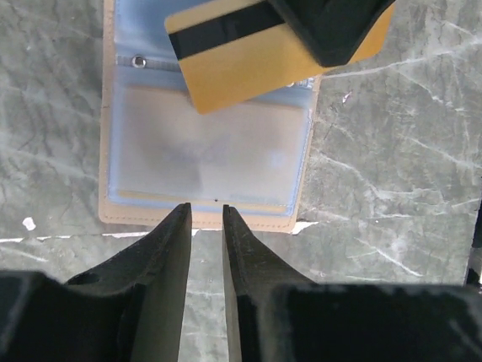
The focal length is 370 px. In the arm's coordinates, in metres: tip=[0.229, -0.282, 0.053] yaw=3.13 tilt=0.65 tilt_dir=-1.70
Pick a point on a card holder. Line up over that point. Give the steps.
Card holder: pixel (221, 158)
Spot straight below the gripper: (203, 185)
Error right in the picture ~ 0.009 m
Error up in the picture ~ 0.014 m
Picture right, in the arm's axes = (cos(yaw), sin(yaw)) = (cos(3.13), sin(3.13)) = (-1.000, 0.012)
Picture up, in the arm's axes = (-sin(yaw), cos(yaw)) = (-0.012, -1.000)
Move = error right * picture right + error up * picture up = 0.009 * (-1.000, 0.012) + 0.014 * (-0.012, -1.000) = (-0.009, -0.014) m
New position = tip + move = (0.229, -0.282) + (-0.009, -0.014) = (0.220, -0.296) m
Distance to move = sqrt((-0.009)**2 + (-0.014)**2) = 0.017 m
Lined up before the move (within 0.02 m)? 0.017 < 0.02, so yes
